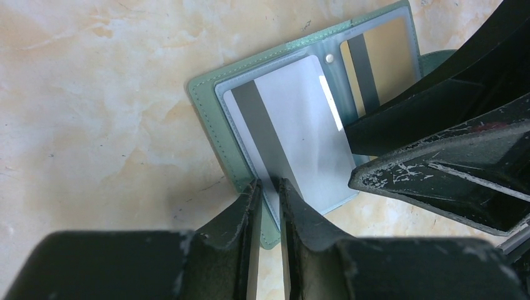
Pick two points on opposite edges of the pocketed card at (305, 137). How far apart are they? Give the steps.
Physical size ≈ 6.0 cm
Endpoints: (249, 160), (341, 124)
Apparent size = √((341 − 249)² + (160 − 124)²) = 99 px
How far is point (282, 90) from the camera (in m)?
0.148
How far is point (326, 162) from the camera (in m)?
0.160
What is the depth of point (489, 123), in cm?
10.8
